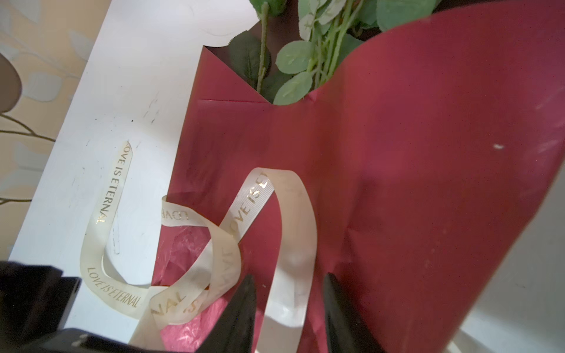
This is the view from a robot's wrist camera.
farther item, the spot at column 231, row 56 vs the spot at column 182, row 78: the spot at column 182, row 78
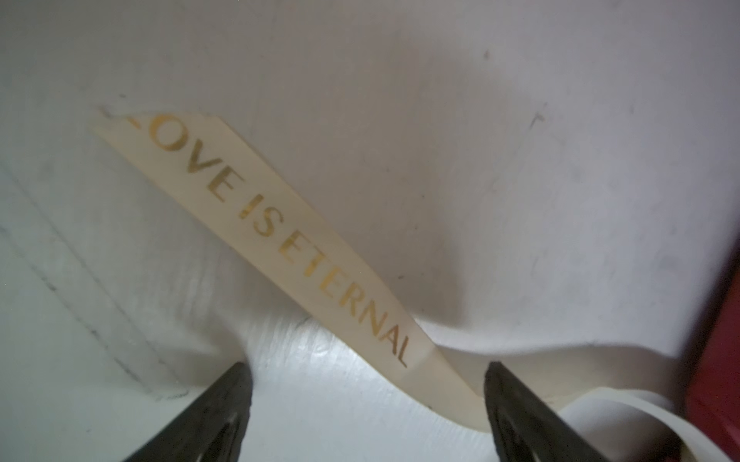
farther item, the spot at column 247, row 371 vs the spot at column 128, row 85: the spot at column 247, row 371
